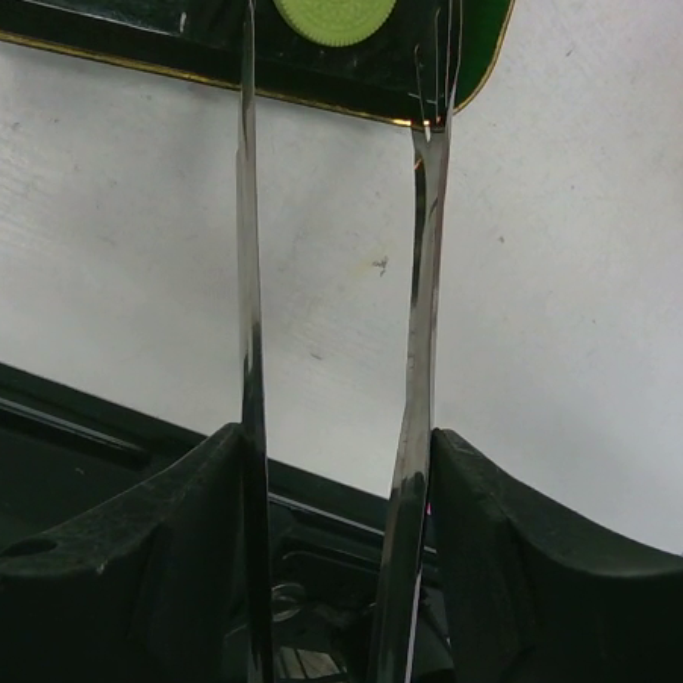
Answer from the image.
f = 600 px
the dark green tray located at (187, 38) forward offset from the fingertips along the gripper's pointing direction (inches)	4.6
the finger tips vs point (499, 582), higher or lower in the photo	higher
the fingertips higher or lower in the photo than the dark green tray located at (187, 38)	lower
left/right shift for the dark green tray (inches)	1.9 to the left
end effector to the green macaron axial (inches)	5.0
